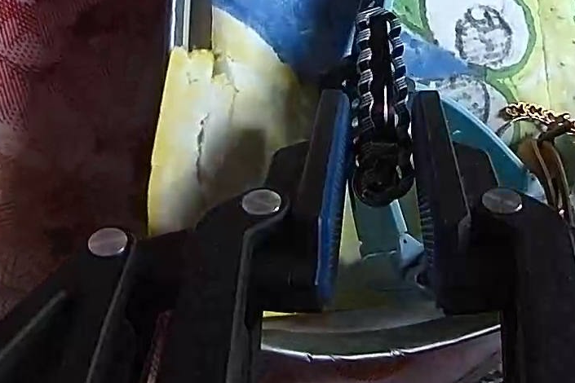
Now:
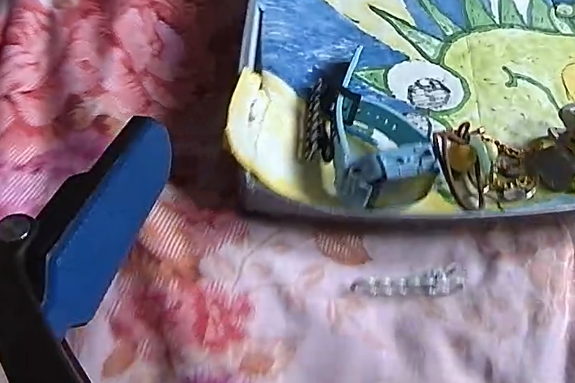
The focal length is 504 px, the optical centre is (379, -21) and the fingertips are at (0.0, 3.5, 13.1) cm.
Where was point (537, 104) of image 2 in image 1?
out of view
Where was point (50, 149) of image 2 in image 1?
out of view
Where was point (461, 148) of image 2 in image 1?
[548, 148]
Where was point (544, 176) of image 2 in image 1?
out of view
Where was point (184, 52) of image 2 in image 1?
out of view
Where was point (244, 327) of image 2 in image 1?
out of view
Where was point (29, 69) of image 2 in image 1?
out of view
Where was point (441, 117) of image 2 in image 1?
[502, 82]
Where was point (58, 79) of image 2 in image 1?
out of view
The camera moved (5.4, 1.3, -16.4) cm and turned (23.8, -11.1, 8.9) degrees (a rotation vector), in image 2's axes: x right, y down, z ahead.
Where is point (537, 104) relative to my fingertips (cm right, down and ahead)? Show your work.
Same point in image 1: out of view, so can't triangulate
Depth: about 34.3 cm
Right of the camera: about 11.4 cm
Down from the camera: about 9.0 cm
From the fingertips = (right, down, depth) - fingertips = (11.4, 9.0, 34.3) - (0.0, 3.5, 13.1) = (11.4, 5.5, 21.2) cm
Would closing now pinch that exact spot? no
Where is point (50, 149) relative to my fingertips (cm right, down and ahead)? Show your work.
Same point in image 1: out of view, so can't triangulate
Depth: about 22.6 cm
Right of the camera: about -18.4 cm
Down from the camera: about 9.5 cm
From the fingertips = (right, down, depth) - fingertips = (-18.4, 9.5, 22.6) - (0.0, 3.5, 13.1) = (-18.4, 6.0, 9.5) cm
Would closing now pinch that exact spot? no
